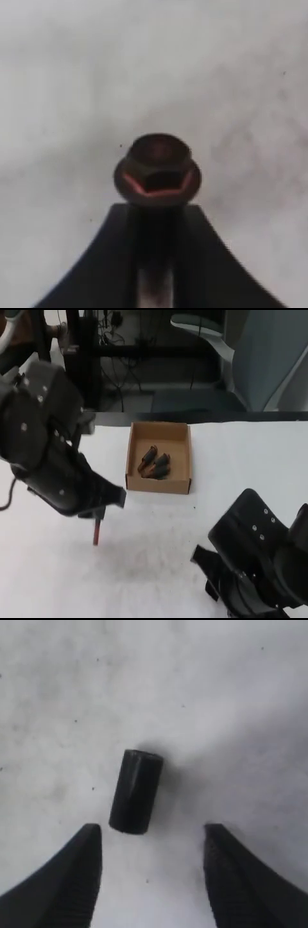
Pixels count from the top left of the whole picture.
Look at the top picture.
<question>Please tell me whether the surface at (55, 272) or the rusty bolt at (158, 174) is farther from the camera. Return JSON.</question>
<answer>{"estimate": "surface at (55, 272)"}</answer>
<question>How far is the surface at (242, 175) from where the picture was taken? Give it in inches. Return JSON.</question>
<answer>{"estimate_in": 10.0}</answer>
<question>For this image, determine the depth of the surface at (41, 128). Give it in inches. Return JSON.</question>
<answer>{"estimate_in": 8.9}</answer>
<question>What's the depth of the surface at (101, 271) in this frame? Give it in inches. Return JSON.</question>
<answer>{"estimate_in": 3.4}</answer>
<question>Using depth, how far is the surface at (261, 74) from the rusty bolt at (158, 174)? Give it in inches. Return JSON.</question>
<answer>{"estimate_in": 6.8}</answer>
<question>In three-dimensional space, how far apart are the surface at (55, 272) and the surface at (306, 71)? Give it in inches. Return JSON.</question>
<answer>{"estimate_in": 6.7}</answer>
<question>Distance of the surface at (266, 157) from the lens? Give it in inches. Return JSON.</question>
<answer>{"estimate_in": 10.1}</answer>
